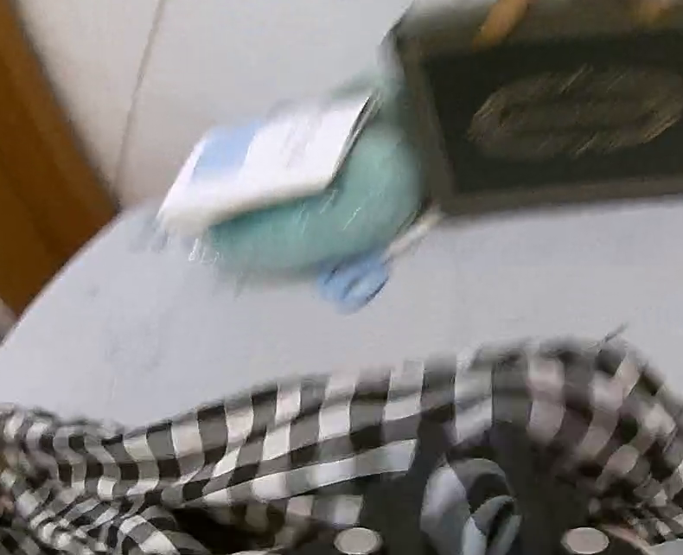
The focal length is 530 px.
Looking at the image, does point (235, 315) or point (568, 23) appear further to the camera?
point (235, 315)

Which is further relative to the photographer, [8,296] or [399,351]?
[8,296]

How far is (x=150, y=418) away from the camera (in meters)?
0.41

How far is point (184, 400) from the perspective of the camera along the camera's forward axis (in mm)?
417

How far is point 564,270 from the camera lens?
0.37m

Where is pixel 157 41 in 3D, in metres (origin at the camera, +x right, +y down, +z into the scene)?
(-0.305, -0.364, 0.756)

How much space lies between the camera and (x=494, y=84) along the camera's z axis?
39.2cm

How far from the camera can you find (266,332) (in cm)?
44.0

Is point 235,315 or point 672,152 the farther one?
point 235,315

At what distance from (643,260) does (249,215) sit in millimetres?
327

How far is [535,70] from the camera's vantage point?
37.3 centimetres

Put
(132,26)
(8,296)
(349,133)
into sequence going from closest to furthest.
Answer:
(349,133), (132,26), (8,296)

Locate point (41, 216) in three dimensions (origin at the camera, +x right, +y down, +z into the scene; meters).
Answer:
(-0.562, -0.115, 0.874)

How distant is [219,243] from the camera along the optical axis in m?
0.50

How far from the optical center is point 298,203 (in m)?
0.45

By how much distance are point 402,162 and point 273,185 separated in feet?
0.38

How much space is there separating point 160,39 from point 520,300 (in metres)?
0.69

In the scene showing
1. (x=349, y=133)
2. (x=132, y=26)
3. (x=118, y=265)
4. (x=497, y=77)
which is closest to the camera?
(x=497, y=77)

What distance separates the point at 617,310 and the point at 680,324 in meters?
0.05

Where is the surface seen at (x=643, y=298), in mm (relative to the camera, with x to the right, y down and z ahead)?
(206, 13, 327)

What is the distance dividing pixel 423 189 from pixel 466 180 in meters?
0.04

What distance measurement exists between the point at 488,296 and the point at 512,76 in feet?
0.57

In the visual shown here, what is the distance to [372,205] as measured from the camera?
0.46m
